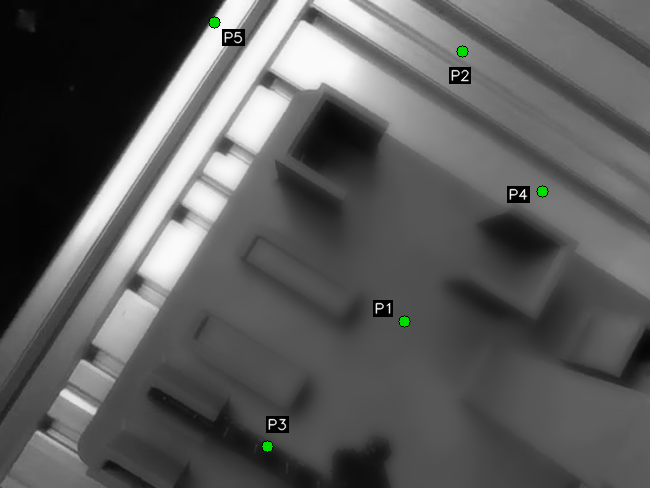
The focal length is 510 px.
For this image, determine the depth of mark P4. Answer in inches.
10.2 in
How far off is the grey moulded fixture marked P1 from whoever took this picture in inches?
9.6 in
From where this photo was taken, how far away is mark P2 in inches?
10.3 in
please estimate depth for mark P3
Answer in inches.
9.1 in
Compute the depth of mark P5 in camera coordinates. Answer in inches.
10.1 in
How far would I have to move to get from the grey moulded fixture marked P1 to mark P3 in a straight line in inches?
3.4 in
